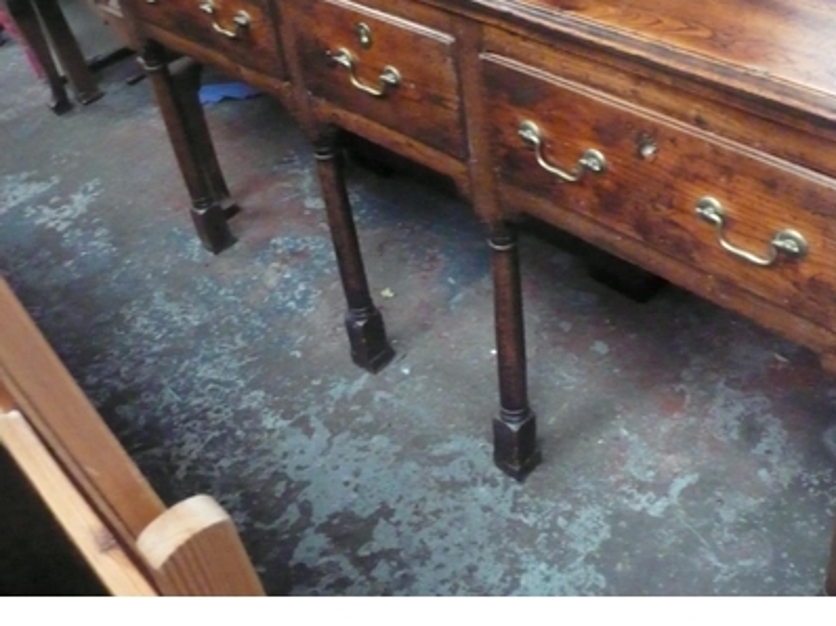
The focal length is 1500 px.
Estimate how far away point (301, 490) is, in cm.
232.5
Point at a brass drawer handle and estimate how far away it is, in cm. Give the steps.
Location: (776, 242)
Opposite edges: (696, 211), (801, 257)
Size in pixels = sqrt((801 - 696)^2 + (257 - 211)^2) = 115 px
Real size: about 12.3 cm
Depth = focal length * real size / size in pixels = 1500 * 12.3 / 115 = 160.4 cm
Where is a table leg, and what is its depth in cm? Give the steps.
Location: (349, 257)
Opposite edges: (324, 131), (374, 370)
Size in pixels = sqrt((374 - 324)^2 + (370 - 131)^2) = 244 px
Real size: about 39.4 cm
Depth = focal length * real size / size in pixels = 1500 * 39.4 / 244 = 242.2 cm
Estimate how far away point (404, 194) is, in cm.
304.9
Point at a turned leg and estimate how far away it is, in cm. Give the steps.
Location: (511, 362)
Opposite edges: (503, 227), (519, 480)
Size in pixels = sqrt((519 - 503)^2 + (480 - 227)^2) = 254 px
Real size: about 37.3 cm
Depth = focal length * real size / size in pixels = 1500 * 37.3 / 254 = 220.3 cm
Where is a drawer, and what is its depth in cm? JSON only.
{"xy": [681, 194], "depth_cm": 169.5}
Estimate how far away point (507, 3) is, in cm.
174.2
